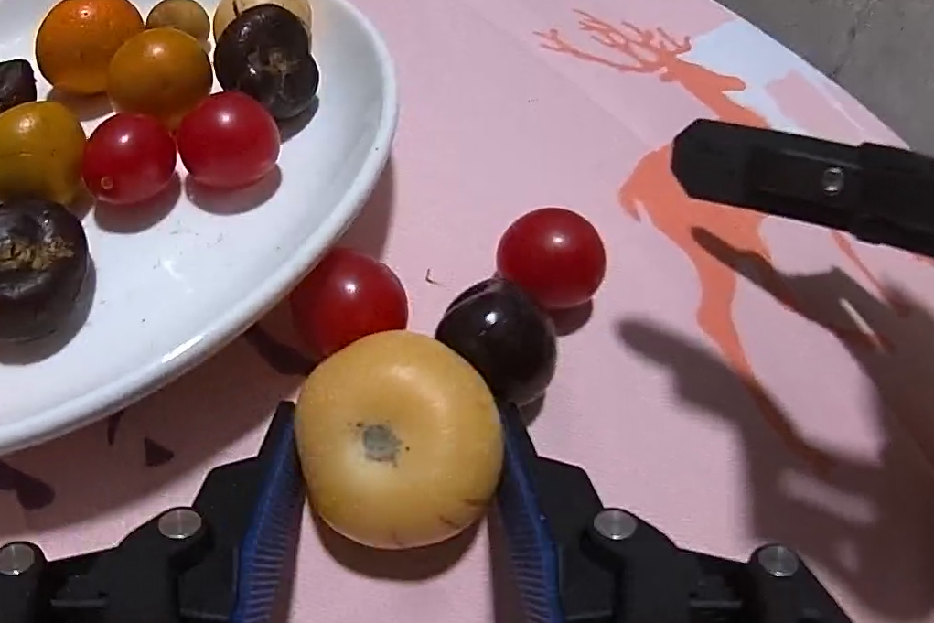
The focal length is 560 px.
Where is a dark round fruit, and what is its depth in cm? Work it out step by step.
Position in the image: (492, 323)
Edge pixels: (459, 295), (549, 380)
Apparent size = √((549 - 459)² + (380 - 295)²) = 124 px
Physical size ≈ 2.9 cm
Distance = focal length · physical size / apparent size = 560 · 2.9 / 124 = 13.1 cm
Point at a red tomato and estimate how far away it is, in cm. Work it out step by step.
Position in the image: (552, 252)
Edge pixels: (512, 223), (596, 287)
Apparent size = √((596 - 512)² + (287 - 223)²) = 106 px
Physical size ≈ 2.9 cm
Distance = focal length · physical size / apparent size = 560 · 2.9 / 106 = 15.3 cm
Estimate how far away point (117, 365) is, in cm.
12.7
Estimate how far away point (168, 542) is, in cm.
7.1
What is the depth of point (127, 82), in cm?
16.3
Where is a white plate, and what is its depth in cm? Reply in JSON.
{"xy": [177, 285], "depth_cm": 14.6}
